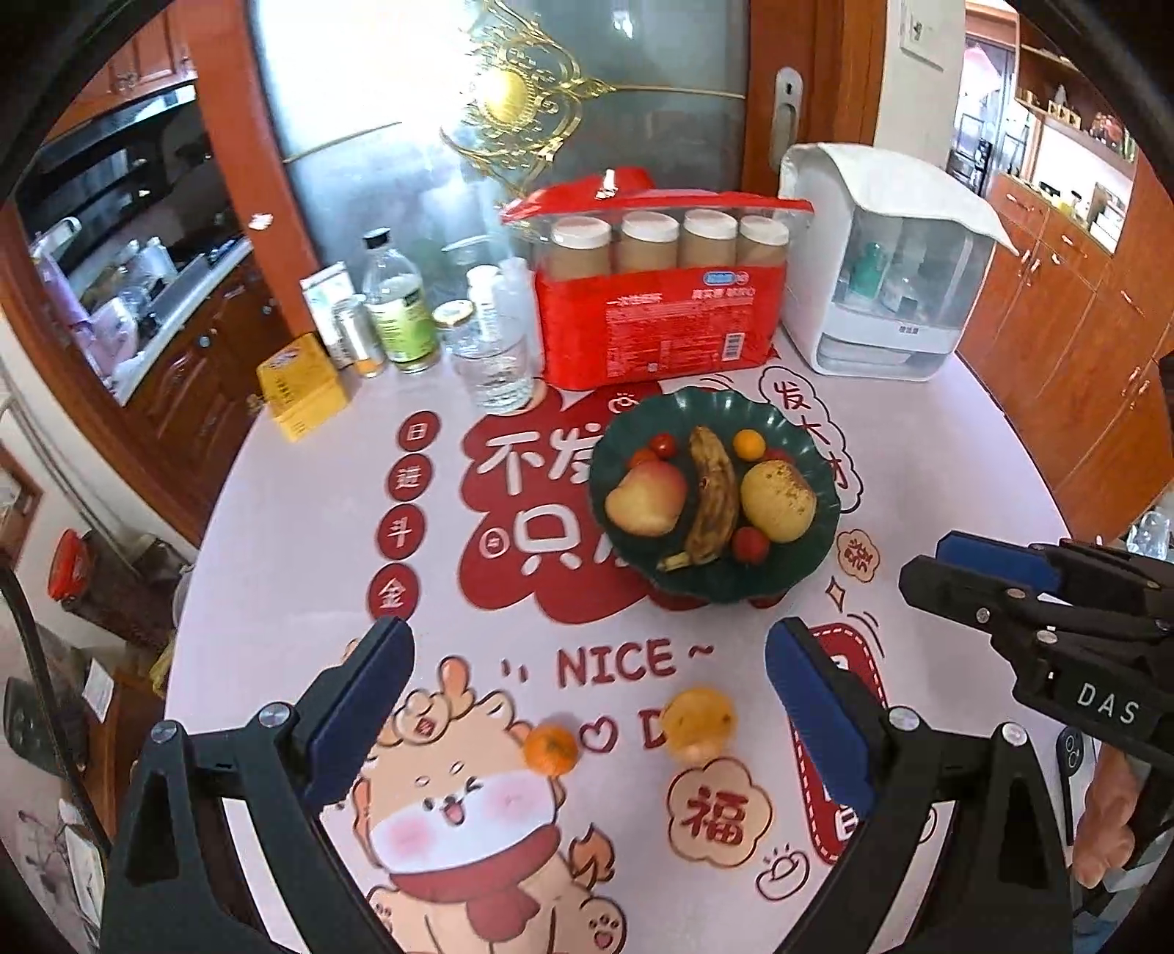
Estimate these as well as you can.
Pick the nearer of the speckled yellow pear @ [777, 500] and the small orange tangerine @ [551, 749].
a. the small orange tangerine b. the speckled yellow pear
a.
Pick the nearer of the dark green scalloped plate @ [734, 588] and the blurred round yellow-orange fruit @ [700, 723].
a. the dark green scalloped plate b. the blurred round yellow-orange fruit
b.
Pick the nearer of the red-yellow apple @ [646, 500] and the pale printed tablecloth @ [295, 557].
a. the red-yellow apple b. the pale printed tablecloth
a.
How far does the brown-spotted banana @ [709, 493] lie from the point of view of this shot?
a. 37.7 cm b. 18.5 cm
a.
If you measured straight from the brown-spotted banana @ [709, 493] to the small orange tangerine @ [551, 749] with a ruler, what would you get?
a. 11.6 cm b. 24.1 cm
b.
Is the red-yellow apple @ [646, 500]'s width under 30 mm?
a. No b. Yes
a.
